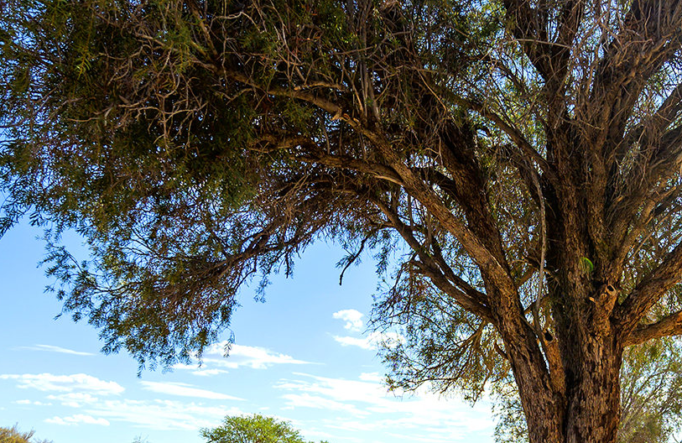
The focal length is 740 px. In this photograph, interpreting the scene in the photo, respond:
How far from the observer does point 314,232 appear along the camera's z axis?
35.3ft

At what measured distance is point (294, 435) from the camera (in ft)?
111

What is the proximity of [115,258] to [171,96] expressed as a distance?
2838 millimetres

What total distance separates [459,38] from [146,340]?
545cm

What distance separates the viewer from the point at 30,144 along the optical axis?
7317mm

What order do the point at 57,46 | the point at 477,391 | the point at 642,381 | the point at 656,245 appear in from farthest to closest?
the point at 642,381
the point at 477,391
the point at 656,245
the point at 57,46

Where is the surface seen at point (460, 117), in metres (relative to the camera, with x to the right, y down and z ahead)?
(1.42, -1.15, 8.63)

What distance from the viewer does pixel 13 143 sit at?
7657 mm

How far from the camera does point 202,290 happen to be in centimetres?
993

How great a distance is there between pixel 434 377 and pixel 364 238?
10.1ft

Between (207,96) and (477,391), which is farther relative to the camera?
(477,391)

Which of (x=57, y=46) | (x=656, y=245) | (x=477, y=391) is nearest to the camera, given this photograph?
(x=57, y=46)

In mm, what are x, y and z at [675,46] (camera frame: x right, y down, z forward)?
(3865, -1982, 8427)

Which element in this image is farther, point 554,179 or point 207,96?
point 554,179

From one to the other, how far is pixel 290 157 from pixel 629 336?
15.5 feet

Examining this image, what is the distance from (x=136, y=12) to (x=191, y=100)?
0.88 m

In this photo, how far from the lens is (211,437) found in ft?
106

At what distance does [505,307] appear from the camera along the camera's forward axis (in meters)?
8.81

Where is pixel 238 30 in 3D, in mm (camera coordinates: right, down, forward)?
(-898, -1725, 7315)

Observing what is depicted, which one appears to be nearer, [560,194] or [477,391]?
[560,194]

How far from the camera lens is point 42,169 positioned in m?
8.18

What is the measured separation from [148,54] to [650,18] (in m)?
5.09

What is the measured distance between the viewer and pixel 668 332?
9368 mm
